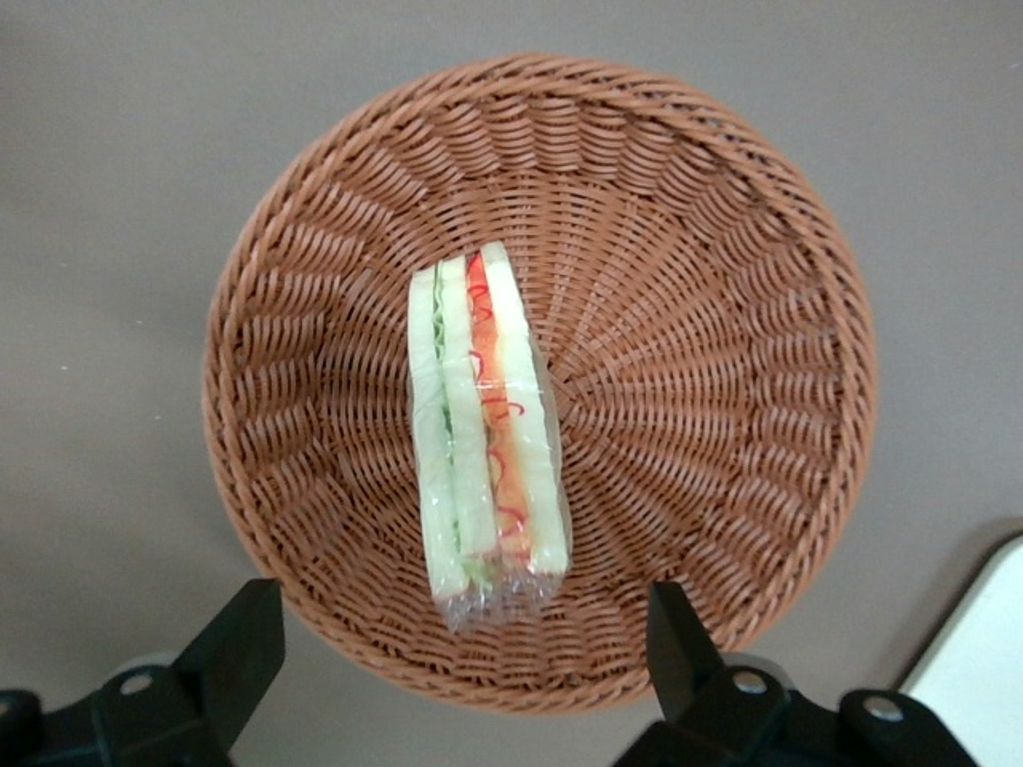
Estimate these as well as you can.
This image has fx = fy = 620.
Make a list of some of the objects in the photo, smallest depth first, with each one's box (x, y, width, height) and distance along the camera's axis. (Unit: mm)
wrapped sandwich: [408, 243, 163, 387]; 209 mm
brown wicker basket: [203, 54, 671, 659]; 300 mm

